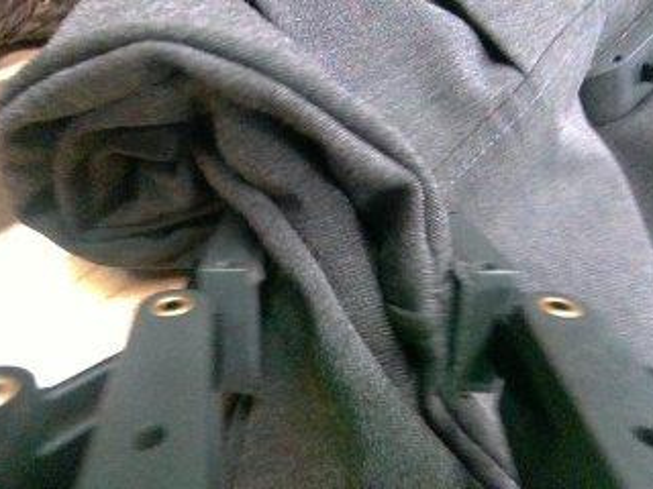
Please report the distance between the lens and the garment at 319,133. Reply in plain English.
Answer:
The garment at 319,133 has a depth from the camera of 7.0cm.
How far off is the surface at 268,190 from whoever took this picture? Reply in plain English.
Answer:
The distance from the camera to the surface at 268,190 is 7.7cm.
Work out how far the garment at 319,133 is from the surface at 441,435. Reply in plain English.
Answer:
A string stretched from the garment at 319,133 to the surface at 441,435 would measure 5.6cm.
What's the camera's distance to the surface at 307,414? Reply in plain English.
Answer:
In this image, the depth of the surface at 307,414 is roughly 7.8cm.
